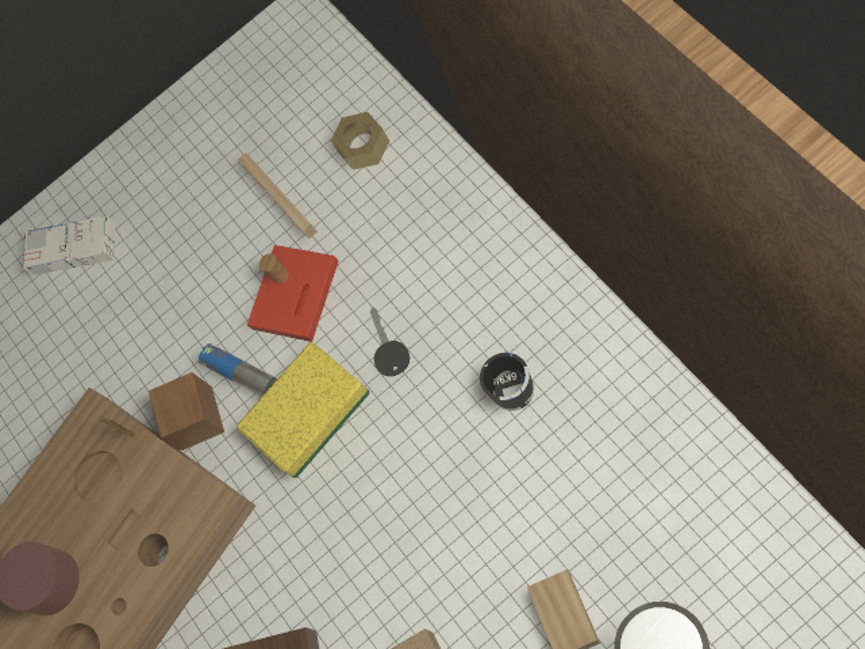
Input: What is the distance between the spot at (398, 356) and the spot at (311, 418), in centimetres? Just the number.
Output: 8
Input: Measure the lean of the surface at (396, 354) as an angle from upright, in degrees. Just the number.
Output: 90
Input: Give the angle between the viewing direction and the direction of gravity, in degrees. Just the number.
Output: 25
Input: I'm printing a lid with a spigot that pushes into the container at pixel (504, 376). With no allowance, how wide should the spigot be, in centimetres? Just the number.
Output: 3
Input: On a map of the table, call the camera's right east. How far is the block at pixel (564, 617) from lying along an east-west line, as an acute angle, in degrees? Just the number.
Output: 69
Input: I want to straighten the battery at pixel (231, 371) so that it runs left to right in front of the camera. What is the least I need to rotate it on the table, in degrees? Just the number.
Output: 30
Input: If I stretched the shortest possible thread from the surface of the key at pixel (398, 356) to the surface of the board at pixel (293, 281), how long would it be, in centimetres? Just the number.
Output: 4
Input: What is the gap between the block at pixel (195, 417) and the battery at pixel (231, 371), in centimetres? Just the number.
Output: 1
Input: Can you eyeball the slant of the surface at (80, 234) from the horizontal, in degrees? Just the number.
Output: 0
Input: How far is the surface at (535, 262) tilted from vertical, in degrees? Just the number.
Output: 90
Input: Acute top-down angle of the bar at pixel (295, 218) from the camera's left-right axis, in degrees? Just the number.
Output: 51
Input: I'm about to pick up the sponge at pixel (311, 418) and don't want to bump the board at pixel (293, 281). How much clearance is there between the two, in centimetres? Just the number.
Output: 1
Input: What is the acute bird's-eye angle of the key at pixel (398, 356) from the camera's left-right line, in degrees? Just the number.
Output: 79
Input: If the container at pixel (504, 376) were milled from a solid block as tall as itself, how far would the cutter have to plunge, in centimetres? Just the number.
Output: 3
